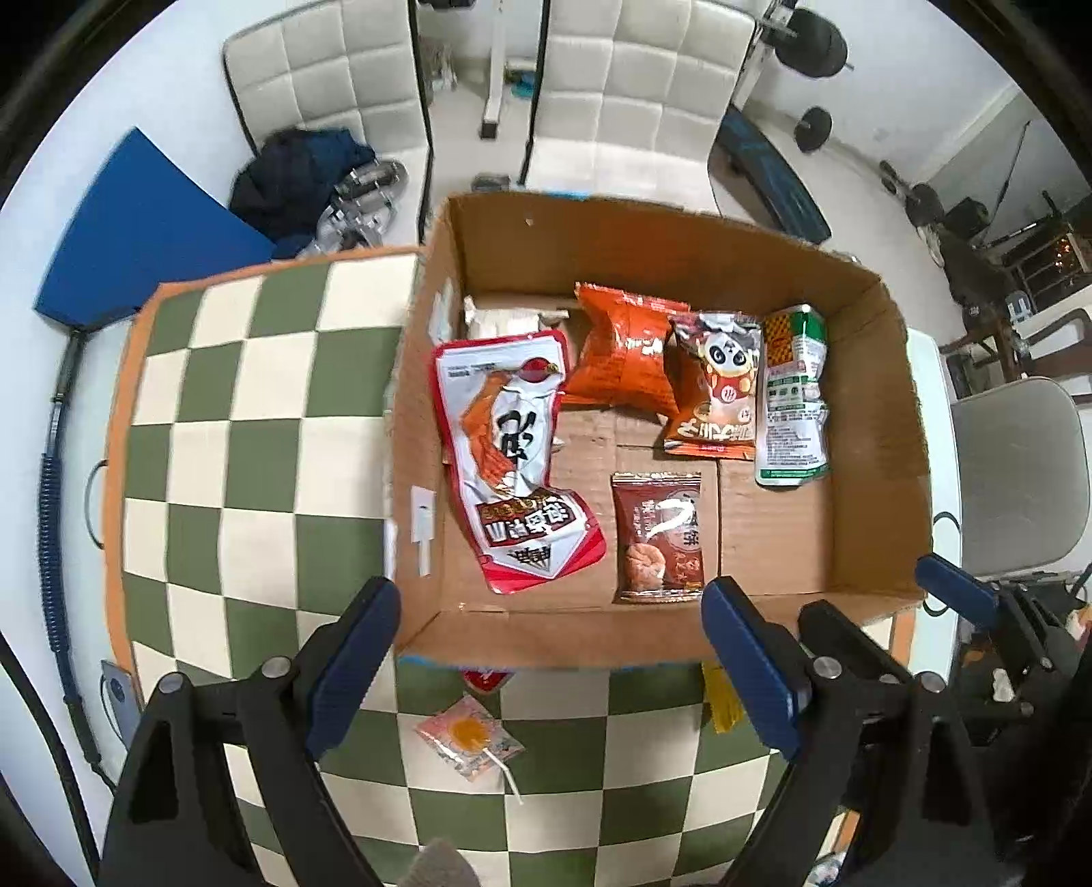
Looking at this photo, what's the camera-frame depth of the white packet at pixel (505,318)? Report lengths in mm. Approx. 269 mm.
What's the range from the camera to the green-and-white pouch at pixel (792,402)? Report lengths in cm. Approx. 28 cm.
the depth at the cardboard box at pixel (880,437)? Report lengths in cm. Approx. 25 cm.
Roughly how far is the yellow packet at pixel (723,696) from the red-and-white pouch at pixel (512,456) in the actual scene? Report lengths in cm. Approx. 24 cm.
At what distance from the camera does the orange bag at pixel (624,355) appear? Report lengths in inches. Approx. 10 in.
